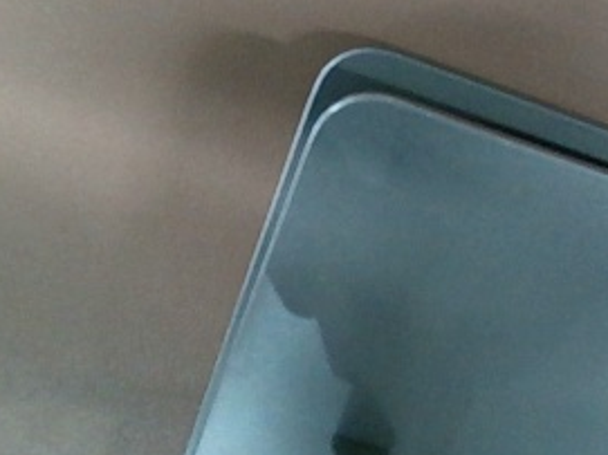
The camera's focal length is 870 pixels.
**Question:** what is distance between the spot at pixel x=373, y=243 and the lid at x=591, y=400
Tell me briefly.
**Answer:** They're about 2.3in apart.

**Question:** Checking: how far is the lid at x=591, y=400 from my camera right now? Tell me briefly.
**Answer:** Maybe 6.8in.

**Question:** Checking: how far is the spot at pixel x=158, y=294 from my camera right now? Tell me briefly.
**Answer:** 6.8in, roughly.

**Question:** Estimate the camera's range to the spot at pixel x=357, y=180. Tell me briefly.
**Answer:** 6.1in.

**Question:** Find the distance between the spot at pixel x=517, y=319 and the camera. Tell me briefly.
**Answer:** About 6.5in.

**Question:** Estimate the camera's range to the spot at pixel x=586, y=97. Tell me briefly.
**Answer:** The spot at pixel x=586, y=97 sits about 5.9in away.

**Question:** I'd like to know the distance between the spot at pixel x=517, y=319 and the spot at pixel x=357, y=180. Tell me briefly.
**Answer:** It comes to 1.7in.

